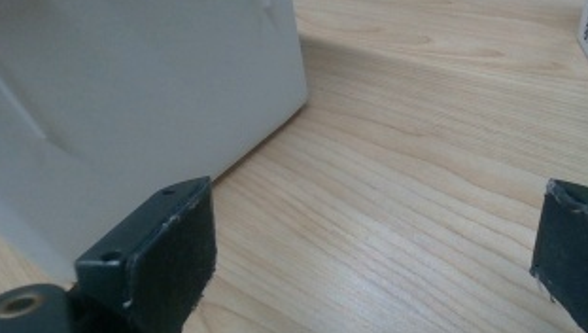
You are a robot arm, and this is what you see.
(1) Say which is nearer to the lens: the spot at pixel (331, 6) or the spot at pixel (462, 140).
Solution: spot at pixel (462, 140)
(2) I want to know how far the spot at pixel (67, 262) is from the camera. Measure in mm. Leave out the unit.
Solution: 171
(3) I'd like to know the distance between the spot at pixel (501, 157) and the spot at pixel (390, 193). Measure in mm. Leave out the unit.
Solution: 56
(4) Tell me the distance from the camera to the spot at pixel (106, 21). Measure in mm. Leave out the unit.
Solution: 145
